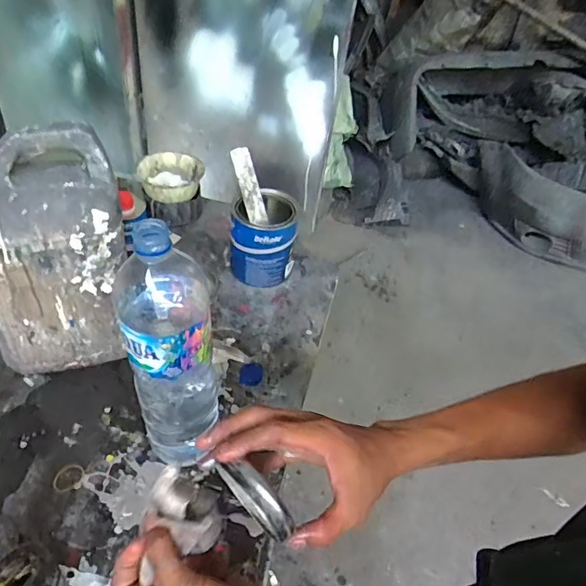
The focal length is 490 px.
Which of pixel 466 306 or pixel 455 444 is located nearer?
pixel 455 444

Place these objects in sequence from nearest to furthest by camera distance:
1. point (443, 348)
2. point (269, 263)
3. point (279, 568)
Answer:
1. point (269, 263)
2. point (279, 568)
3. point (443, 348)

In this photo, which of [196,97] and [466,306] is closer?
[196,97]

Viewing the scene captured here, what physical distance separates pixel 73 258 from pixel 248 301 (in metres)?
0.33

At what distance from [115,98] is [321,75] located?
98.9 cm

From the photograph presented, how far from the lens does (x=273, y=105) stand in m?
1.79

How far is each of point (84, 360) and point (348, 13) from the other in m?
1.42

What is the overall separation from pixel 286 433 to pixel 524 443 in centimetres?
23.5

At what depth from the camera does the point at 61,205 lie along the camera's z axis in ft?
1.62

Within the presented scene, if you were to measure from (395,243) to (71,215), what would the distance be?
2262mm

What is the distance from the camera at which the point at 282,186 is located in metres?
2.02

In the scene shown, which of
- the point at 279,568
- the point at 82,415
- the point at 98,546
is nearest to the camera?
the point at 98,546

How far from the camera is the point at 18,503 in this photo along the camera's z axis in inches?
20.57

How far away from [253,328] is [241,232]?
151mm

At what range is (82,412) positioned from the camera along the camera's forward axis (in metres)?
0.62

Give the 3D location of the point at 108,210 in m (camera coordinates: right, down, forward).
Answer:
(-0.201, -0.089, 0.522)

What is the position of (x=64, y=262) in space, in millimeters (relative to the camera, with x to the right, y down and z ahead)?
(-253, -34, 528)

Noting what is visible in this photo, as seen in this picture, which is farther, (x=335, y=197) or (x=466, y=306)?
(x=335, y=197)

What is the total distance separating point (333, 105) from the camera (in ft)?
5.89

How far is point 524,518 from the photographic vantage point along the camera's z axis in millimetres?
1522

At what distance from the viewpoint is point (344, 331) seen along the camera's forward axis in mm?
2187

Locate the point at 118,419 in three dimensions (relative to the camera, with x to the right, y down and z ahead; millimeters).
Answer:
(-228, 166, 616)

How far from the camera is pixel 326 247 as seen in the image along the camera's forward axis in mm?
2548
